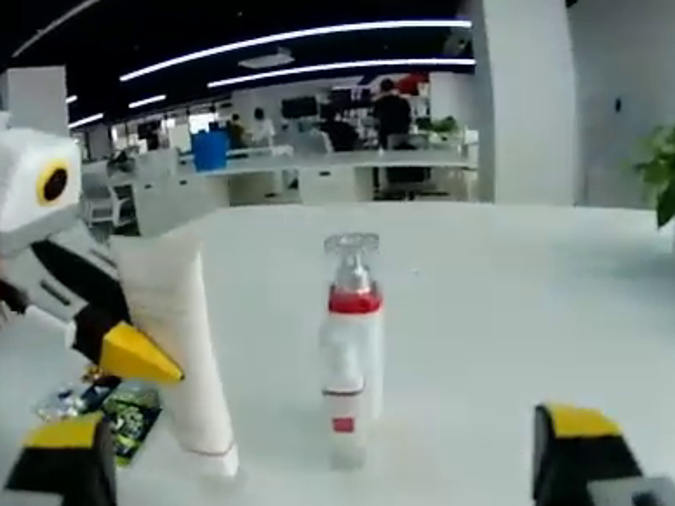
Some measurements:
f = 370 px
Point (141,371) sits 0.172 metres from the camera.
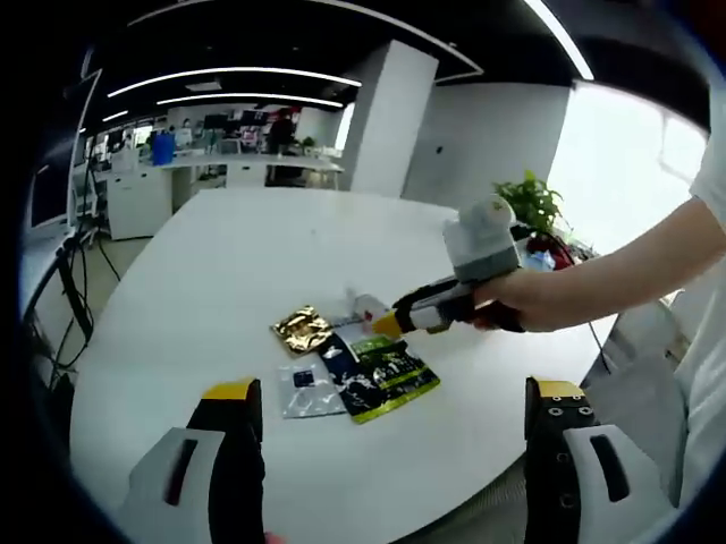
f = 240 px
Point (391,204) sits 1.093 metres from the camera.
